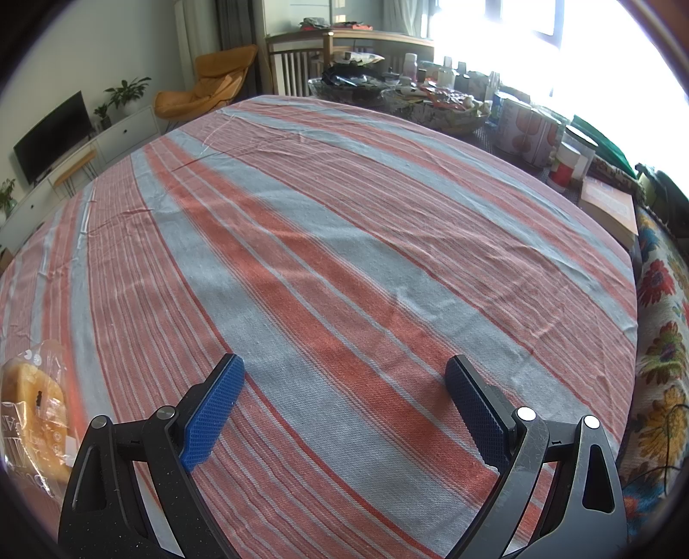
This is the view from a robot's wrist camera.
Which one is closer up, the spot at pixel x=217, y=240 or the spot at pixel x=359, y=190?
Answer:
the spot at pixel x=217, y=240
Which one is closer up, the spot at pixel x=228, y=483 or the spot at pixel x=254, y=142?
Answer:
the spot at pixel x=228, y=483
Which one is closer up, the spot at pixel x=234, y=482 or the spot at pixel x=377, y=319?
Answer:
the spot at pixel x=234, y=482
